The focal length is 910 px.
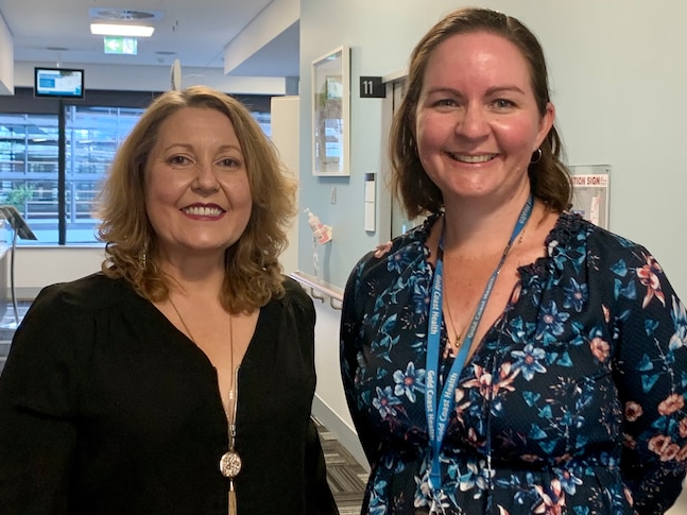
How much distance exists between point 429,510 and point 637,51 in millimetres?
1588

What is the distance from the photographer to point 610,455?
138cm

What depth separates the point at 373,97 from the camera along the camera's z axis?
4752 millimetres

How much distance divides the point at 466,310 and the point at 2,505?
833 millimetres

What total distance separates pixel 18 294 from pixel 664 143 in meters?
11.2

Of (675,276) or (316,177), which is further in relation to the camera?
(316,177)

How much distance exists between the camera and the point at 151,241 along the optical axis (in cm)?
173

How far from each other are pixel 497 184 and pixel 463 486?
0.47m

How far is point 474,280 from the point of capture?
149 cm

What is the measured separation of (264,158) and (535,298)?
2.11ft

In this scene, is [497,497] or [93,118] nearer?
[497,497]

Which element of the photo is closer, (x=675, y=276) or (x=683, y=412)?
(x=683, y=412)

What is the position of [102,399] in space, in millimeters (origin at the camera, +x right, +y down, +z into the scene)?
(-404, 239, 1532)

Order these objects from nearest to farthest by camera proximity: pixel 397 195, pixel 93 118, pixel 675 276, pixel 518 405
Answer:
pixel 518 405, pixel 397 195, pixel 675 276, pixel 93 118

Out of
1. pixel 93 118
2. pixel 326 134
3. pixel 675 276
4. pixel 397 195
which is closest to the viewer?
pixel 397 195

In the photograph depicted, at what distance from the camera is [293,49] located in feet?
29.0

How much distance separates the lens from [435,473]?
1364mm

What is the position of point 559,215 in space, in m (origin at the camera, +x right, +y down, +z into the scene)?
(0.37, -0.07, 1.53)

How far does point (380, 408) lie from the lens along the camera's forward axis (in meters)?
1.44

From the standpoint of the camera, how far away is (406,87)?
5.39 feet

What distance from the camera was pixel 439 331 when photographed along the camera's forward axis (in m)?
1.43

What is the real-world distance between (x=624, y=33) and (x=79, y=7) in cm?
669

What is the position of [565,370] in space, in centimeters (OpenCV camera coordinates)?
(33, 17, 134)
